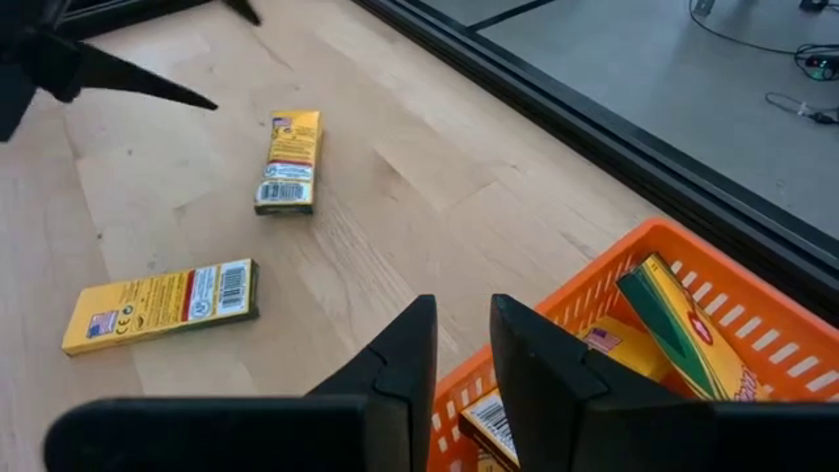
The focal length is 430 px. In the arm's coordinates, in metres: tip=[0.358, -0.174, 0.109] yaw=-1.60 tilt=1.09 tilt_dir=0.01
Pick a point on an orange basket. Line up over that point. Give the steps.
Orange basket: at (784, 342)
Going straight down, the gripper lands at: (461, 398)
Gap right in the image ≈ 0.128 m
Gap up in the image ≈ 0.022 m
Image right, in the arm's axes = (cos(yaw), sin(yaw)) = (cos(-1.60), sin(-1.60)) = (-0.029, -1.000)
Image up, in the arm's axes = (-sin(yaw), cos(yaw)) = (1.000, -0.029)
Move = gap right × image right + gap up × image up = 0.128 × (-0.029, -1.000) + 0.022 × (1.000, -0.029) = (0.018, -0.129) m
Target = tip + move = (0.358, -0.174) + (0.018, -0.129) = (0.376, -0.303) m
Distance to move = √(0.018² + (-0.129)²) = 0.130 m
Already lined up (within 0.02 m)? 0.130 ≥ 0.02, so no
